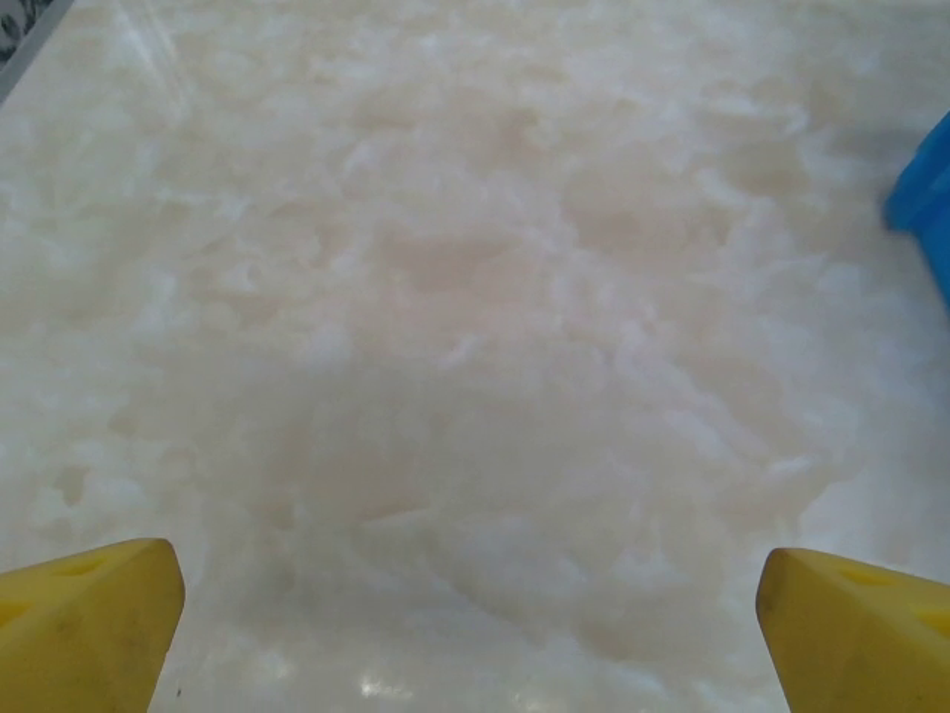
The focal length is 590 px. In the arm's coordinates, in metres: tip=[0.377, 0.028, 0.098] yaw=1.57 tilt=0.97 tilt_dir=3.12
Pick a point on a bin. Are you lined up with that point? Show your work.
Bin: at (928, 193)
Where the gripper would land, going straight down: (456, 627)
Offset right in the picture ≈ 0.173 m
Offset up in the picture ≈ 0.147 m
Picture right, in the arm's axes = (cos(yaw), sin(yaw)) = (cos(1.57), sin(1.57)) = (0.001, 1.000)
Picture up, in the arm's axes = (-sin(yaw), cos(yaw)) = (-1.000, 0.001)
Move = offset right × picture right + offset up × picture up = 0.173 × (0.001, 1.000) + 0.147 × (-1.000, 0.001) = (-0.147, 0.173) m
New position = tip + move = (0.377, 0.028) + (-0.147, 0.173) = (0.230, 0.201) m
Length of the move = √((-0.147)² + 0.173²) = 0.227 m
Lined up (within 0.02 m)? 0.227 ≥ 0.02, so no
